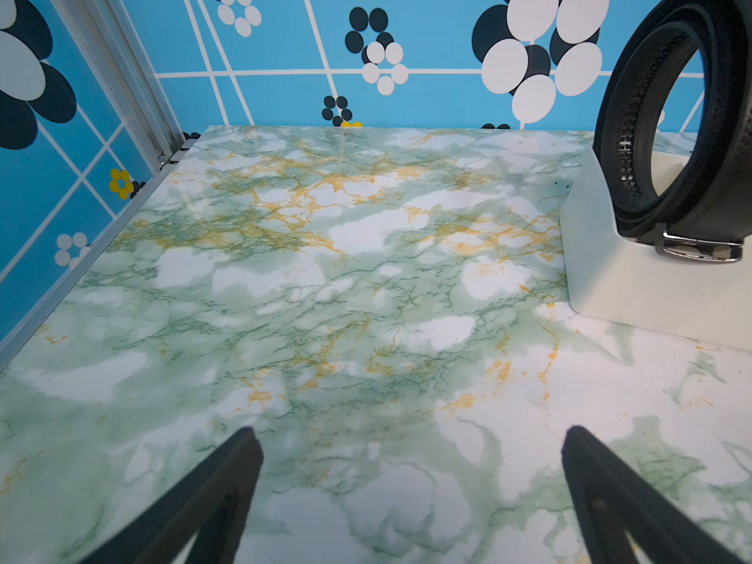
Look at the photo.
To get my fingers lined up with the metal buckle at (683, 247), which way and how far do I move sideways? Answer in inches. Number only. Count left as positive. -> -6.0
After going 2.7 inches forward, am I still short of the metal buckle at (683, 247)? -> yep
